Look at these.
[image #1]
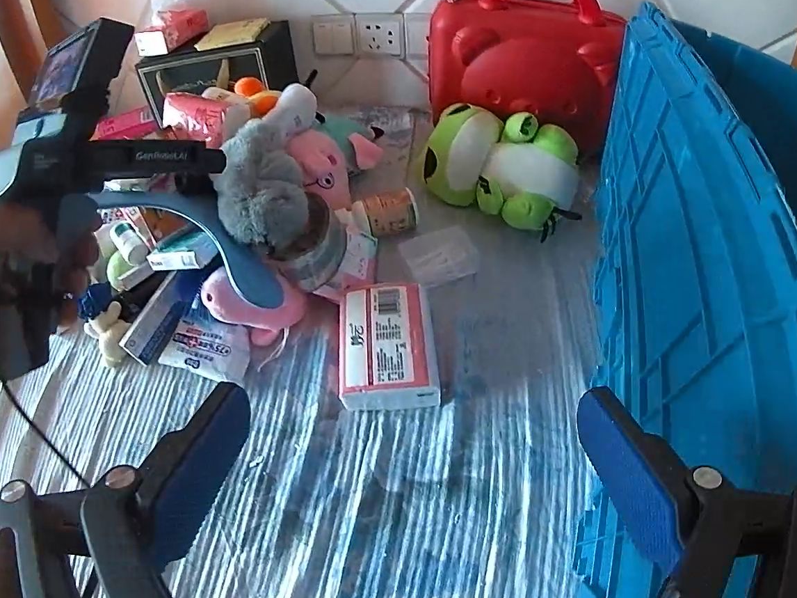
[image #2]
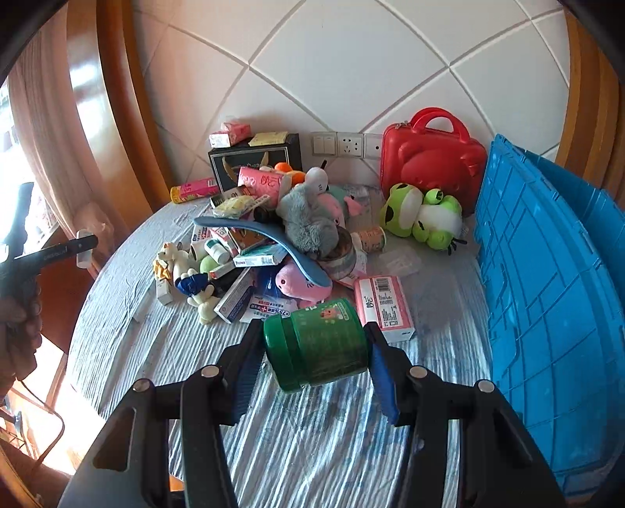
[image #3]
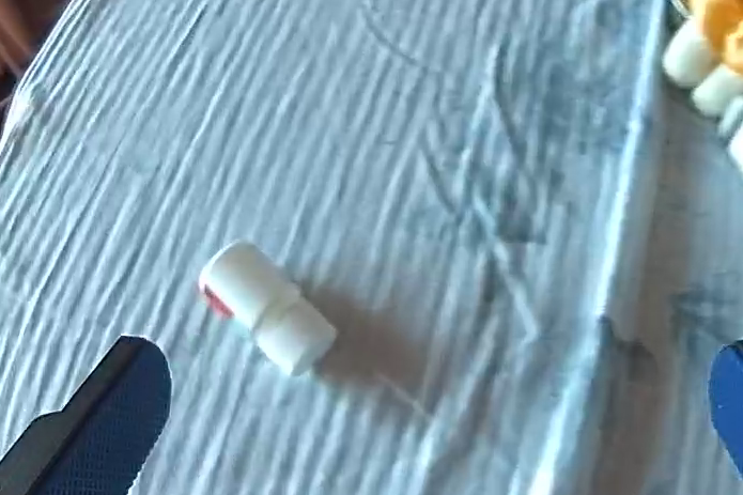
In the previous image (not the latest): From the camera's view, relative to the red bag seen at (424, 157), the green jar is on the left.
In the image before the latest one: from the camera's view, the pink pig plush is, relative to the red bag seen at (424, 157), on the left.
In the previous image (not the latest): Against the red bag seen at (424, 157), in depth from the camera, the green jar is closer.
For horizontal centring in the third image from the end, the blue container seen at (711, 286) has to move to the left.
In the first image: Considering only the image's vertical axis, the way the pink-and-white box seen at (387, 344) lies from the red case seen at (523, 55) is down.
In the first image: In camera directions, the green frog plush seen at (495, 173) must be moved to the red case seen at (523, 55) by 0.041 metres right, 0.159 metres up and 0.021 metres back.
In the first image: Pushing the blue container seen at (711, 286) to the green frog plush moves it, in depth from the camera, farther
